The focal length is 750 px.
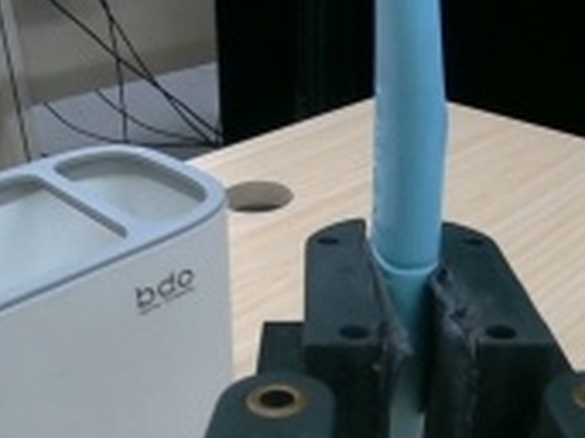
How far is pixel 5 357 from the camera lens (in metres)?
0.190

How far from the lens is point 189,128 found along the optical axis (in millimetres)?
1956

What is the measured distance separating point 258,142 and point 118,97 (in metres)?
1.302

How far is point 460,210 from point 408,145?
1.338 ft

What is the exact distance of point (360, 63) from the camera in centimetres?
150.9

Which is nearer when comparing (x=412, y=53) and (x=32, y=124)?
(x=412, y=53)

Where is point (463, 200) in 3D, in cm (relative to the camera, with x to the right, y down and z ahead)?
(11.2, -1.2, 48.0)

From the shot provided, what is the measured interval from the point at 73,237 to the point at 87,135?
5.993 feet

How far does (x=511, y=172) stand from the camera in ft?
1.685

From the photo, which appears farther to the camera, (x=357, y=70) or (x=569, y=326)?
(x=357, y=70)

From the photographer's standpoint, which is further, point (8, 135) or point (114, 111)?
point (114, 111)

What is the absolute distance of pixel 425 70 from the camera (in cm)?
6.8

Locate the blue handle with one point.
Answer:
(405,76)

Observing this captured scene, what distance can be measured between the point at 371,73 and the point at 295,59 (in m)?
0.158

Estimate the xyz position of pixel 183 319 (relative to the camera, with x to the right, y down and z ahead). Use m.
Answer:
(-0.033, 0.031, 0.230)

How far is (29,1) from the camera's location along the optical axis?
1547 mm

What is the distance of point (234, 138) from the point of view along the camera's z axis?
1.597m

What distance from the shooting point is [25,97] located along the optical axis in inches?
63.49
